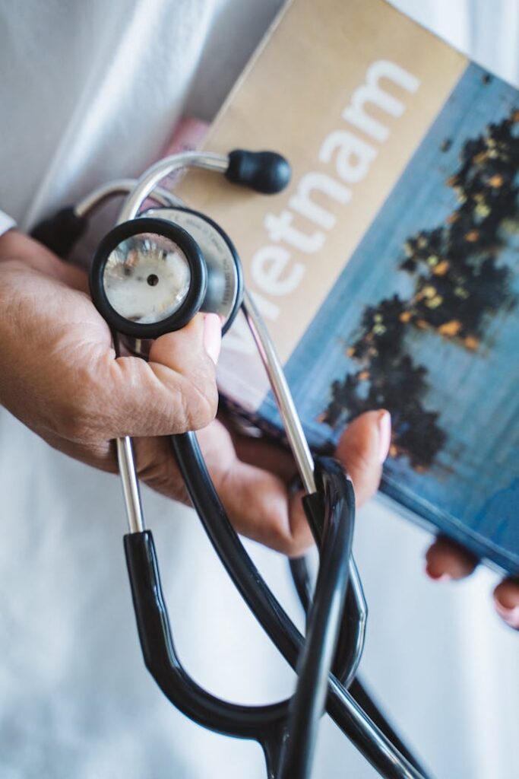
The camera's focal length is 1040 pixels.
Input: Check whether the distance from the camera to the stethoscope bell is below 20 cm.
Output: no
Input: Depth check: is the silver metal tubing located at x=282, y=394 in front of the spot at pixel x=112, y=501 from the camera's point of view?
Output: yes
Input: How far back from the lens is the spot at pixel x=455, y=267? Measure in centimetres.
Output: It's about 39.3 cm away.
